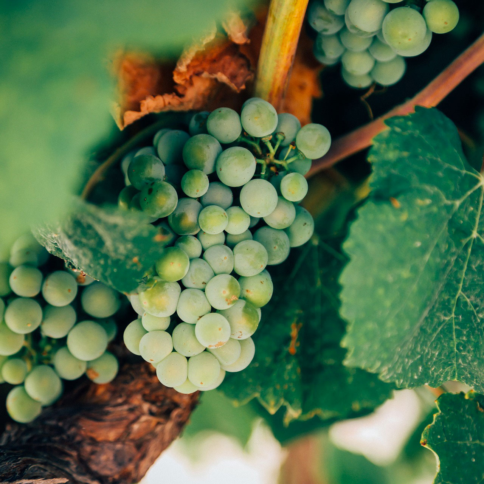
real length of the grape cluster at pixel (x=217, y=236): 3.6 inches
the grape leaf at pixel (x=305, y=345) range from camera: 10.5 inches
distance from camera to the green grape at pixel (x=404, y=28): 8.1 inches
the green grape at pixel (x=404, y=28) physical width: 0.6 inches
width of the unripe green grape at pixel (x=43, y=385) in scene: 0.5 inches
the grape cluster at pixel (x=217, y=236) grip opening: 2.1 inches
